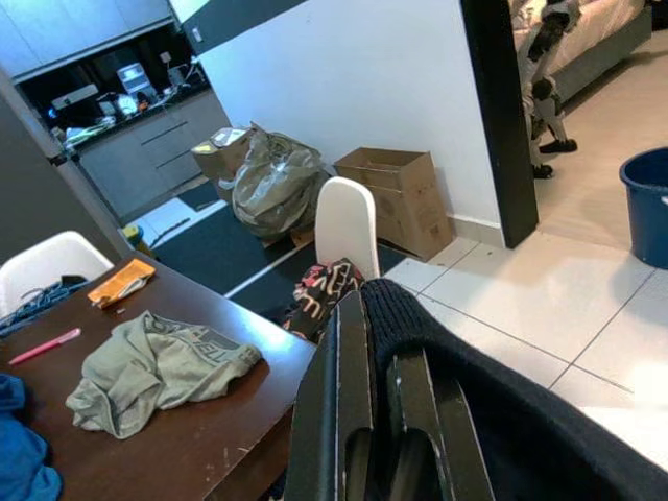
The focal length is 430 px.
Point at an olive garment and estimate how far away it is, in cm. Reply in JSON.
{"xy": [157, 365], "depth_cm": 53.7}
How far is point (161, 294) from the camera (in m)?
0.772
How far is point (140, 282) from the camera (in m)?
0.841
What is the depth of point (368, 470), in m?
0.064
